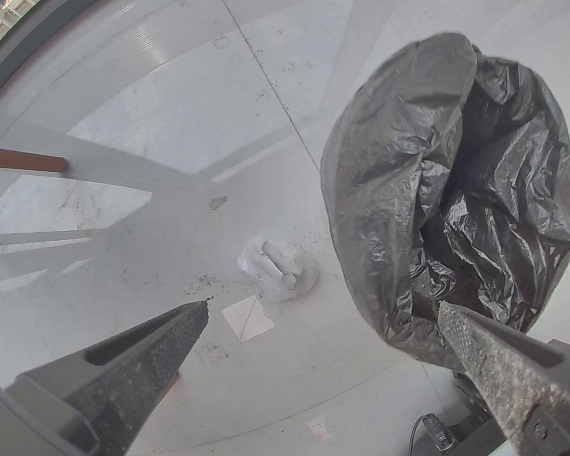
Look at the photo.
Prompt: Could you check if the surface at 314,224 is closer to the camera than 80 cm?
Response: Yes.

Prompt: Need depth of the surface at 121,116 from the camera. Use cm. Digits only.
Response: 36.4

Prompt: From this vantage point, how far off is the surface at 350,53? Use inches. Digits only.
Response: 13.8

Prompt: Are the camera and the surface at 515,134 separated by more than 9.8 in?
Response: No.

